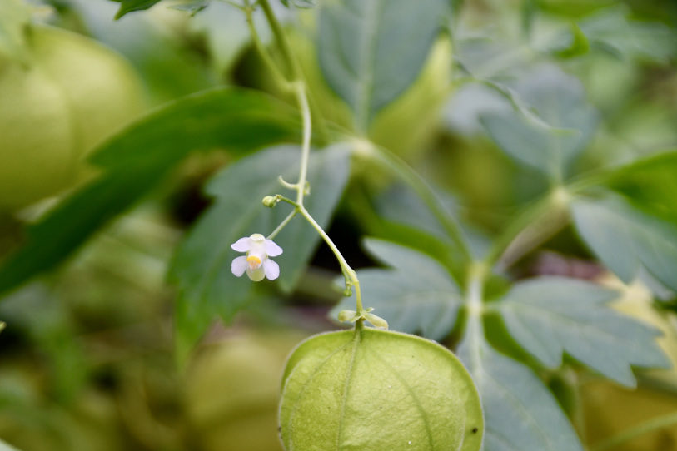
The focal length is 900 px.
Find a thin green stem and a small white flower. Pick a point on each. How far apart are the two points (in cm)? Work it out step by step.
Thin green stem: at (306, 138), depth ~ 14.2 cm
Small white flower: at (256, 257), depth ~ 11.5 cm
Difference across the image ~ 2.1 cm
Depth difference = 14.2 - 11.5 = 2.7 cm
Total distance = sqrt(difference across the image**2 + depth difference**2) = sqrt(2.1**2 + 2.7**2) = 3.4 cm
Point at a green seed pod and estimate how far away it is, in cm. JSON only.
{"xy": [378, 421], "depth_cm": 11.7}
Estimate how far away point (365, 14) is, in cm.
17.4
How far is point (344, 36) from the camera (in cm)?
17.2
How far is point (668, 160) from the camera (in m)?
0.155
